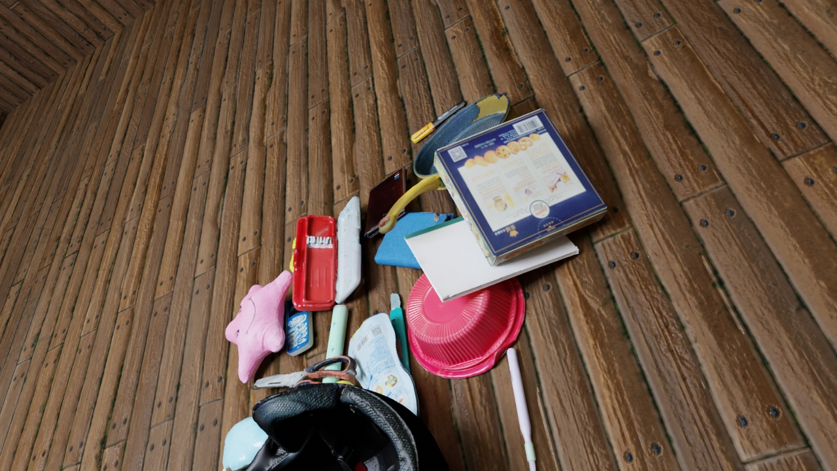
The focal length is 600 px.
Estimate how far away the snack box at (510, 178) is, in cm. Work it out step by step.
Edges: (460, 213), (578, 161)
True size ≈ 18.2 cm
Apparent size = √((578 − 460)² + (213 − 161)²) = 129 px
Distance from the camera = focal length × true size ÷ apparent size = 600 × 18.2 ÷ 129 = 84.7 cm
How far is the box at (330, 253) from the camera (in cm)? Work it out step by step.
Edges: (357, 197), (296, 308)
True size ≈ 22.8 cm
Apparent size = √((357 − 296)² + (308 − 197)²) = 127 px
Distance from the camera = focal length × true size ÷ apparent size = 600 × 22.8 ÷ 127 = 107.7 cm
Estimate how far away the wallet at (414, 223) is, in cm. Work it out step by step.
Edges: (375, 261), (453, 214)
True size ≈ 15.2 cm
Apparent size = √((453 − 375)² + (261 − 214)²) = 91 px
Distance from the camera = focal length × true size ÷ apparent size = 600 × 15.2 ÷ 91 = 100.2 cm
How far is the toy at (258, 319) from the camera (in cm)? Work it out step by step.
Edges: (292, 273), (238, 369)
True size ≈ 19.6 cm
Apparent size = √((292 − 238)² + (369 − 273)²) = 110 px
Distance from the camera = focal length × true size ÷ apparent size = 600 × 19.6 ÷ 110 = 106.9 cm
